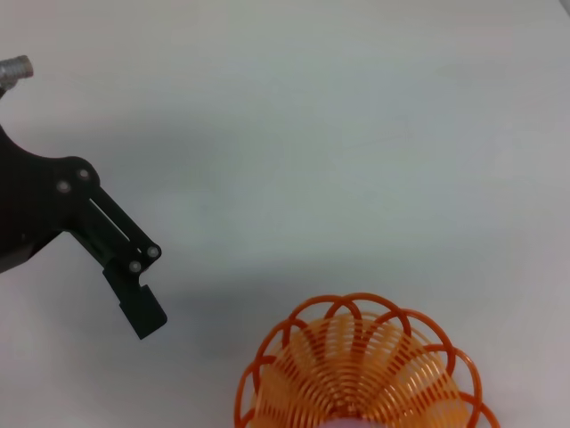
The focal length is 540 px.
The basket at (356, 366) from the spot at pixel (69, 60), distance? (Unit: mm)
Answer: 316 mm
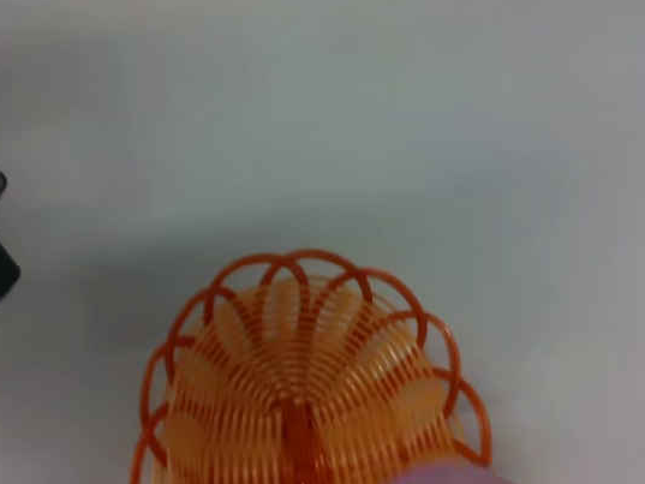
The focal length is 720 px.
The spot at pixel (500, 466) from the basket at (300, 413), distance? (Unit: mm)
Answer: 85 mm
